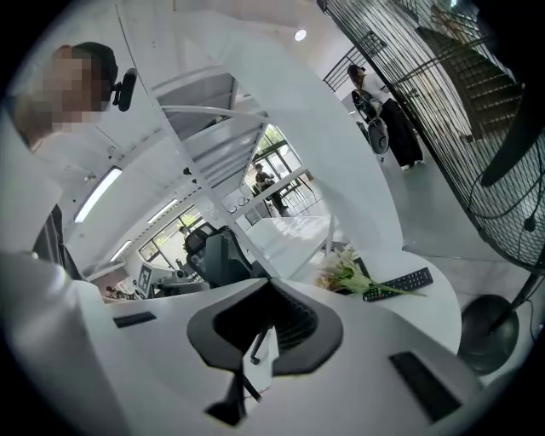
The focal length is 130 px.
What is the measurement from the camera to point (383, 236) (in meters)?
0.51

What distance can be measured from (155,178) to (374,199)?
3709 millimetres

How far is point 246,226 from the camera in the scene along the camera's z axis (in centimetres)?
398.2

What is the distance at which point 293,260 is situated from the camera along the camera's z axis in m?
0.73

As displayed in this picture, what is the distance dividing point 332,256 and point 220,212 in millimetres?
430

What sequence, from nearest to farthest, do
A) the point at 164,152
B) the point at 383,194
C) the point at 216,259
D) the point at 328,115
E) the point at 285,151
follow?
the point at 216,259
the point at 328,115
the point at 383,194
the point at 164,152
the point at 285,151

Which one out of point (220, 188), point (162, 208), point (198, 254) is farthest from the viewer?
point (162, 208)

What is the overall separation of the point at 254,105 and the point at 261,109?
13.696 feet

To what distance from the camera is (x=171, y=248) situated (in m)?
4.00

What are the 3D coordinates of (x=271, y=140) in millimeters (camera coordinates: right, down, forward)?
(-61, -3215, 4988)

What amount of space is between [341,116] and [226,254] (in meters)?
0.67

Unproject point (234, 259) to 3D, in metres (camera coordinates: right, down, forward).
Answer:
(-0.339, 0.388, 1.083)

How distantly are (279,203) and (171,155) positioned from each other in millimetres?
3021

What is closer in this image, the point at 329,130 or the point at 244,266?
the point at 329,130

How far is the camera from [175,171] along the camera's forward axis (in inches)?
106.10

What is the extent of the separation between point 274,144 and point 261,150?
0.67 meters

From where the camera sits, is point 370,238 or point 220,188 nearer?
point 370,238

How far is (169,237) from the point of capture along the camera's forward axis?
403.7 cm

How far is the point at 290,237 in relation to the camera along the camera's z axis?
3.414 ft

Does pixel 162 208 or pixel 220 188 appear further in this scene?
pixel 162 208

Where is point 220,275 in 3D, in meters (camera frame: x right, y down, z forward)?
(-0.091, 0.106, 0.205)

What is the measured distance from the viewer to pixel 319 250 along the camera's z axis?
70.1 centimetres

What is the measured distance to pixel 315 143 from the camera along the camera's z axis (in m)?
0.48
